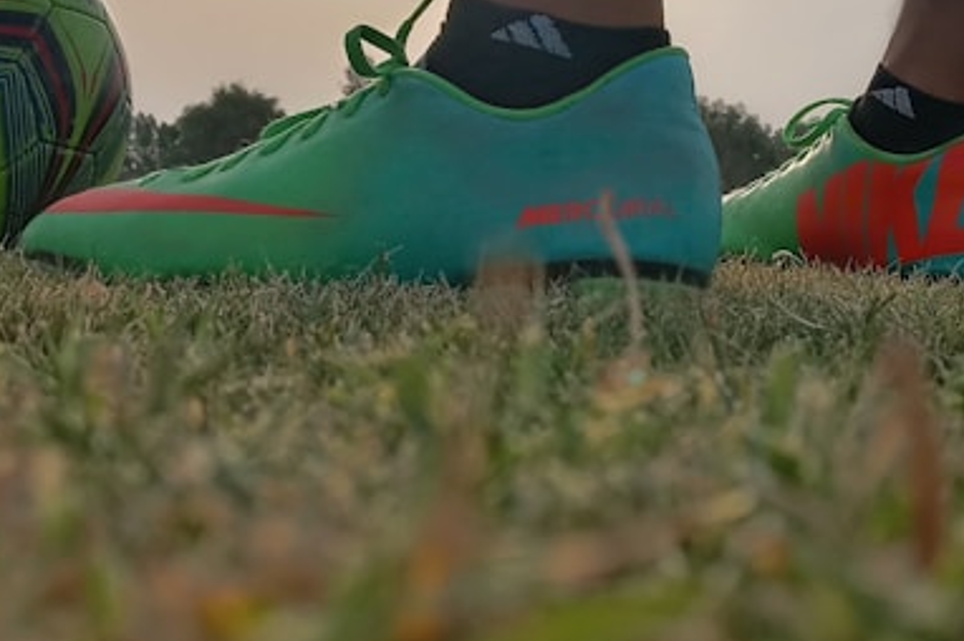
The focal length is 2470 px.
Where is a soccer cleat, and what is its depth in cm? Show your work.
Pixel: (422, 188)
Endpoints: (23, 233), (715, 162)
Span in pixels = sqrt((715 - 23)^2 + (233 - 162)^2) = 696 px
Real span: about 27.5 cm
Distance = focal length * real span / span in pixels = 2470 * 27.5 / 696 = 97.6 cm
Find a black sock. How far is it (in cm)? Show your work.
Pixel: (528, 51)
Endpoints: (427, 51), (670, 44)
Span in pixels = sqrt((670 - 427)^2 + (51 - 44)^2) = 243 px
Real span: about 9.5 cm
Distance = focal length * real span / span in pixels = 2470 * 9.5 / 243 = 96.6 cm
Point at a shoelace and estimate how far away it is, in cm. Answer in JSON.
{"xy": [352, 102], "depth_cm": 101.5}
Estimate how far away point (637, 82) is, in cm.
97.3
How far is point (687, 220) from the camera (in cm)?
97.7
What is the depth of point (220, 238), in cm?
100.5
